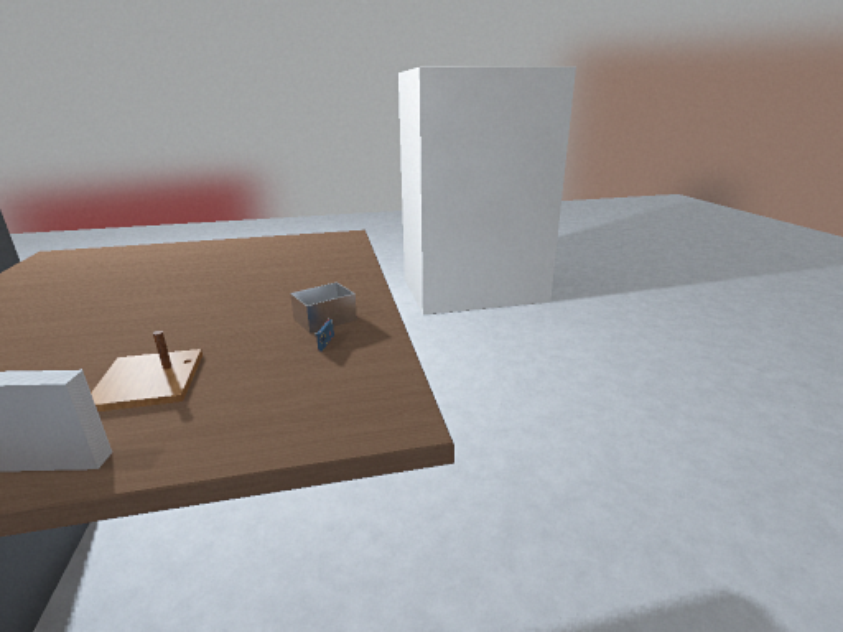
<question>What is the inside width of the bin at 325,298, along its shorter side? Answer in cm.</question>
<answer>6.3</answer>
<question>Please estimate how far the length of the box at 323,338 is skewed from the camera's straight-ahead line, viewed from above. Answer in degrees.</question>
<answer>10</answer>
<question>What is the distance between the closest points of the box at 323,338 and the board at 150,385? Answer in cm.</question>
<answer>16.5</answer>
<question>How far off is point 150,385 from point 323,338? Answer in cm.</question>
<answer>22.8</answer>
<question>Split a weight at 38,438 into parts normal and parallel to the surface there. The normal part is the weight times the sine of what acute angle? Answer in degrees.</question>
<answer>0</answer>
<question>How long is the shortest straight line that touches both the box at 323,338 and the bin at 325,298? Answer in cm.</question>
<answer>2.5</answer>
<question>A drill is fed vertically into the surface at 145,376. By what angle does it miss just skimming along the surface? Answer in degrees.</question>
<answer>90</answer>
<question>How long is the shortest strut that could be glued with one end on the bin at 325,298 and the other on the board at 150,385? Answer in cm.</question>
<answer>15.4</answer>
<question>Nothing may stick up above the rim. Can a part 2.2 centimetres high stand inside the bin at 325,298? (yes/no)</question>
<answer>Yes</answer>
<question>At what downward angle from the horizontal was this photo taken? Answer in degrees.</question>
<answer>25</answer>
